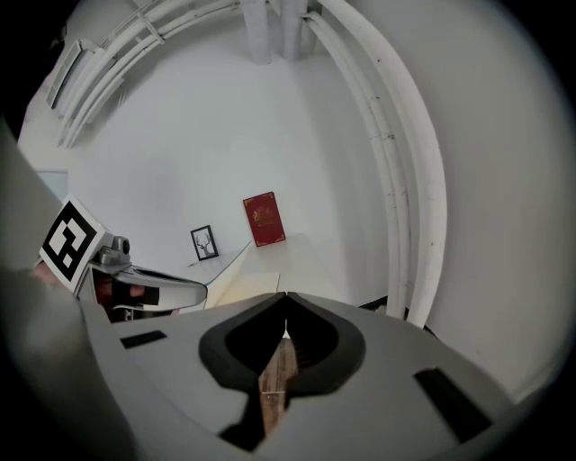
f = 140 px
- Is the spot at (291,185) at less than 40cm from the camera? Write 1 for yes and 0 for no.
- 0
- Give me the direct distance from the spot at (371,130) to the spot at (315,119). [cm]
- Close to 38.1cm.
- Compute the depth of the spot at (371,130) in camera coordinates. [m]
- 0.380m, roughly.
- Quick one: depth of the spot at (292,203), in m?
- The spot at (292,203) sits about 0.713m away.
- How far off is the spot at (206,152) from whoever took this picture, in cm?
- The camera is 66.2cm from the spot at (206,152).
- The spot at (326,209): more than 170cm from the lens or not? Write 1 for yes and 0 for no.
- 0
